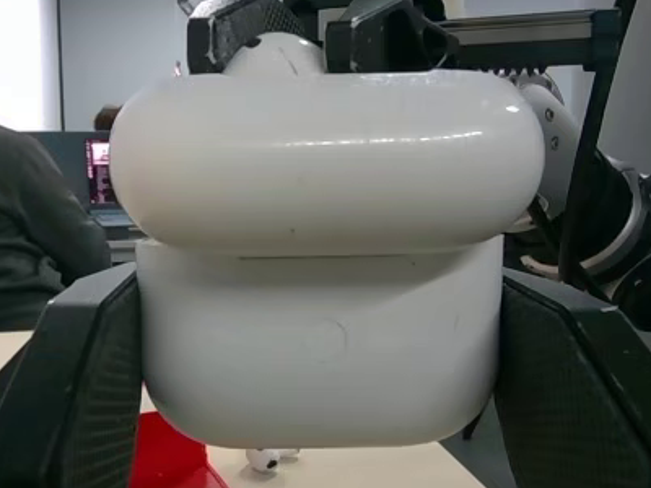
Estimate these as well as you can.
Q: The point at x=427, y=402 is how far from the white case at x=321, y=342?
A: 0.016 m
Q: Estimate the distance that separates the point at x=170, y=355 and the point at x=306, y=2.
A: 0.120 m
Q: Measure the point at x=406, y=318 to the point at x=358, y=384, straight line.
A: 0.011 m
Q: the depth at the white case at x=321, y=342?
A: 0.083 m
